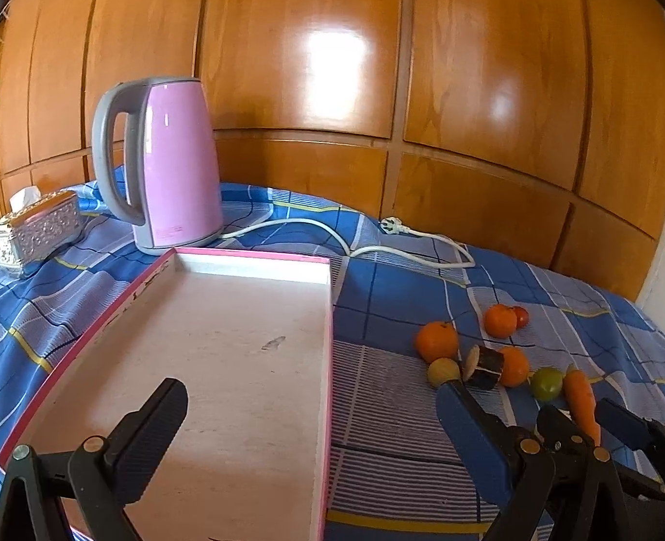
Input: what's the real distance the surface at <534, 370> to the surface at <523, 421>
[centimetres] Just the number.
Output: 8.0
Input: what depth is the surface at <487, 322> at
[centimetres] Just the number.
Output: 29.4
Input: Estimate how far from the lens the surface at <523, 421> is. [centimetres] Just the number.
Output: 18.7
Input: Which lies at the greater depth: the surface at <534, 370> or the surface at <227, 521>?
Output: surface at <534, 370>
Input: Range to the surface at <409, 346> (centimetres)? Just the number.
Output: 26.0
